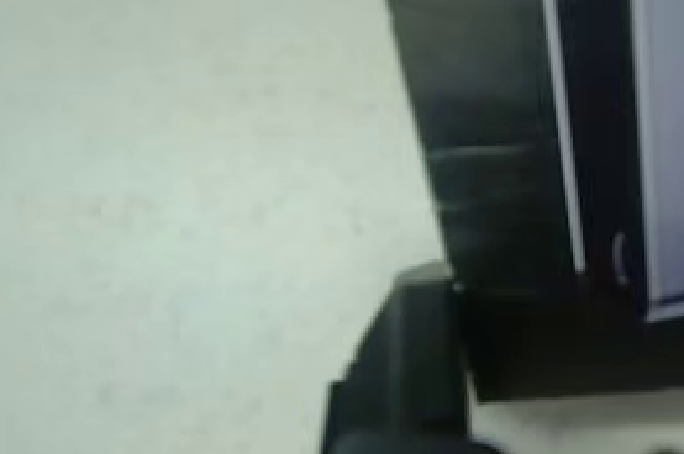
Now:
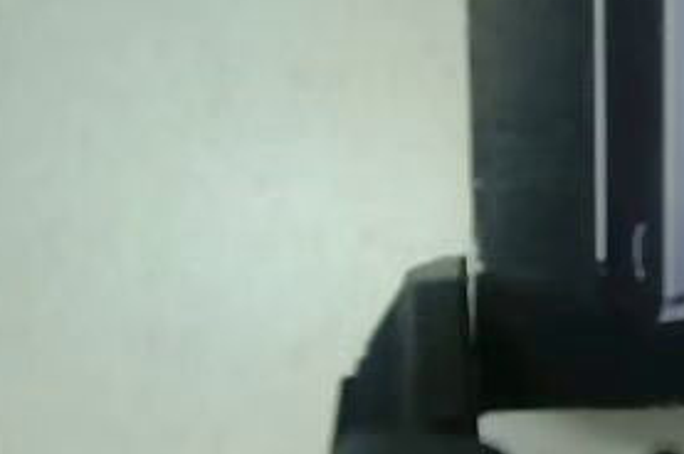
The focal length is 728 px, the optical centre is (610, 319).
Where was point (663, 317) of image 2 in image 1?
moved
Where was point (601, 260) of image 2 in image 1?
moved
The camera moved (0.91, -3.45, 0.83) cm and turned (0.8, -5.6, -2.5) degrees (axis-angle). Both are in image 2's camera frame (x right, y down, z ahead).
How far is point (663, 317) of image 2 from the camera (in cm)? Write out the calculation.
In image 1: it moved, so can't triangulate
Estimated depth ≈ 9.4 cm
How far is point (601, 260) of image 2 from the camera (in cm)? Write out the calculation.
In image 1: it moved, so can't triangulate
Estimated depth ≈ 9.4 cm
